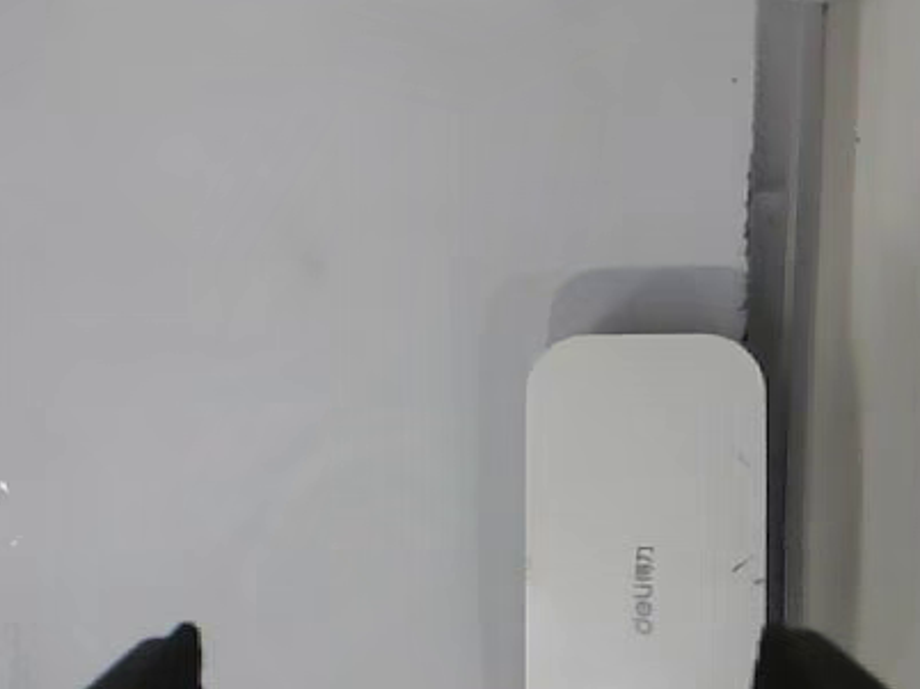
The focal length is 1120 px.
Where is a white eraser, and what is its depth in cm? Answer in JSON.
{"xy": [646, 426], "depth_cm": 28.7}
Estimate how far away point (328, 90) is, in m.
0.319
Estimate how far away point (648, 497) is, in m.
0.287
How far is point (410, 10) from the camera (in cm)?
31.4
